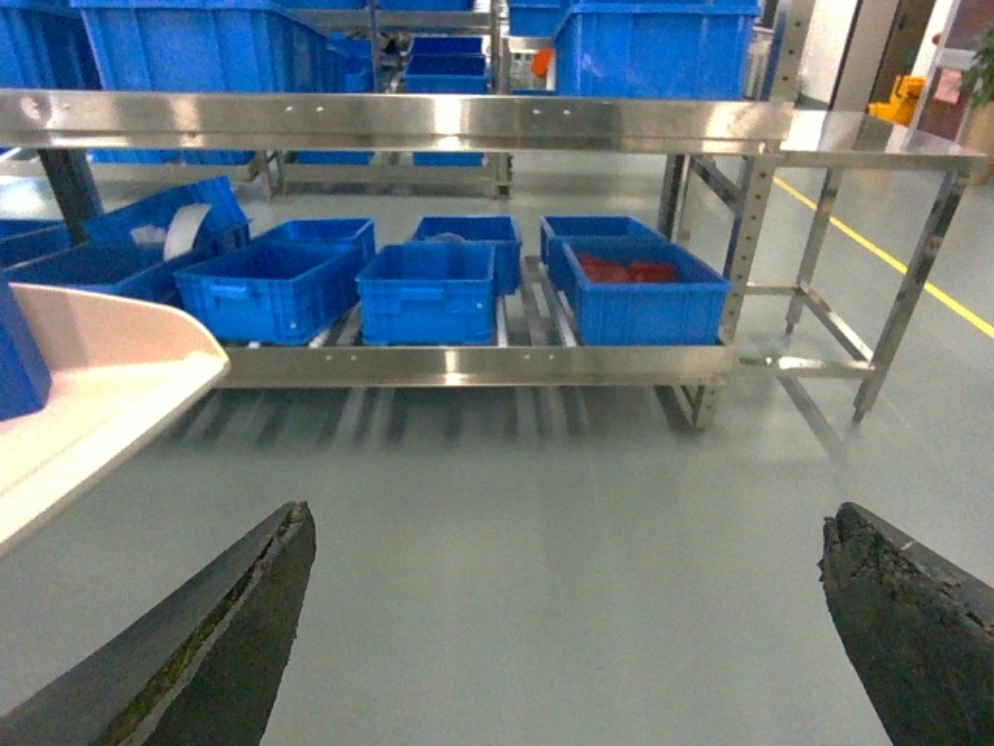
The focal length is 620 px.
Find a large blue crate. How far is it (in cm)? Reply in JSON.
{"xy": [426, 291], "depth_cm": 143.5}
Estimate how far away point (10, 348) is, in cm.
27.3
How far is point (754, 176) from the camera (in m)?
1.384
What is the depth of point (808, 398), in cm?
195.5
